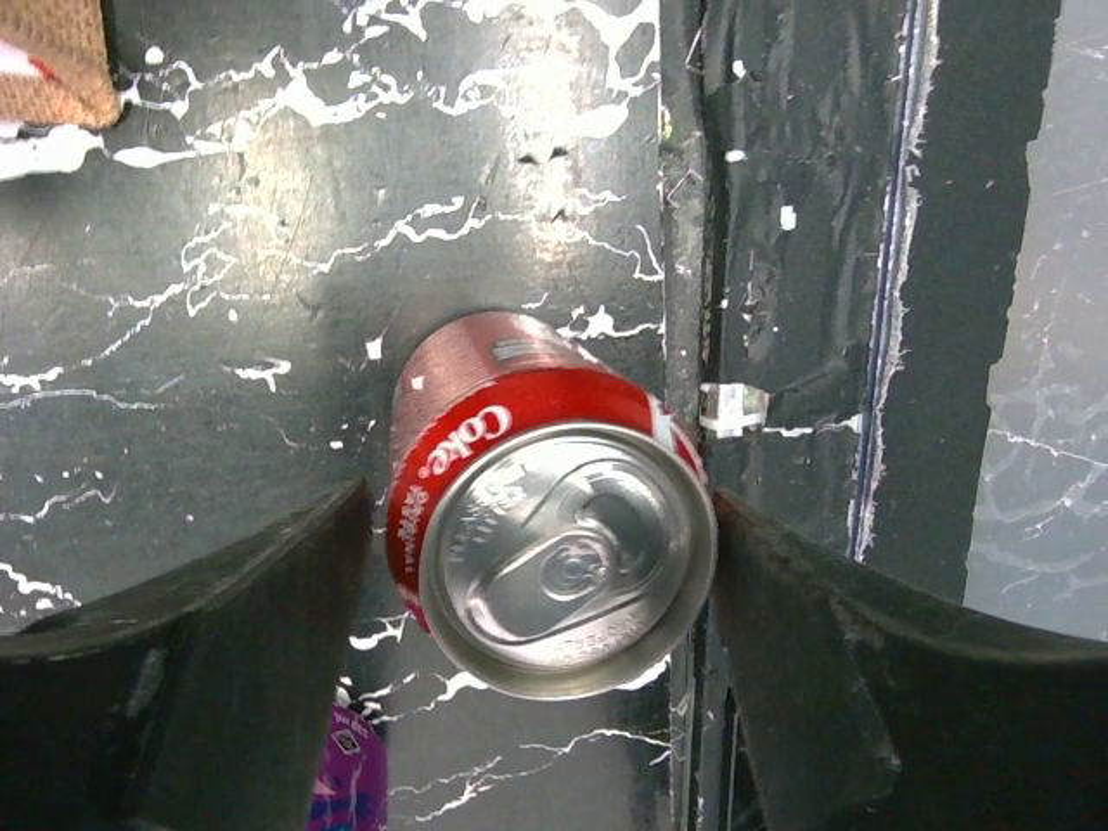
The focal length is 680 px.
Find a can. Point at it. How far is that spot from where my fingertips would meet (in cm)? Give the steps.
Where the fingertips would meet: pixel (533, 506), depth ≈ 14.9 cm
Can: pixel (551, 528), depth ≈ 11.6 cm
Forward = object depth − fingertip depth = 11.6 − 14.9 = -3.3 cm
Right of the fingertips ≈ 0.3 cm
Down from the fingertips ≈ 0.0 cm
Straight-line distance = √(forward² + right² + down²) = √((-3.3)² + 0.3² + 0.0²) = 3.3 cm
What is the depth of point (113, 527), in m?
0.214
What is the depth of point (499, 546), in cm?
11.5
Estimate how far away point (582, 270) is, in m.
0.222
